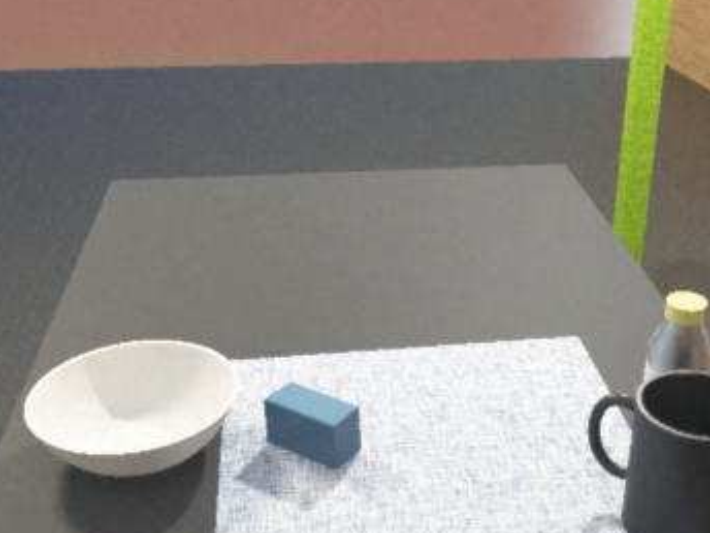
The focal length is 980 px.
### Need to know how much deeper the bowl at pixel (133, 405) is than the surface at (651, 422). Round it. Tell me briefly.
Around 0.21 metres deeper.

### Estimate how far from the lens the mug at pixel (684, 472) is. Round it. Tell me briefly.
Close to 0.62 metres.

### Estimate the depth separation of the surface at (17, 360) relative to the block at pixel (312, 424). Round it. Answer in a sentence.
The gap is 1.75 metres.

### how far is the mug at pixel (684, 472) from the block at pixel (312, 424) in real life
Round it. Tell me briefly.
Somewhere around 0.28 metres.

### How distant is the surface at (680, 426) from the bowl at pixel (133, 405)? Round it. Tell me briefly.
Best guess: 0.45 metres.

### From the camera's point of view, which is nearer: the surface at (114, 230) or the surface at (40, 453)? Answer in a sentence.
The surface at (40, 453) is nearer the lens.

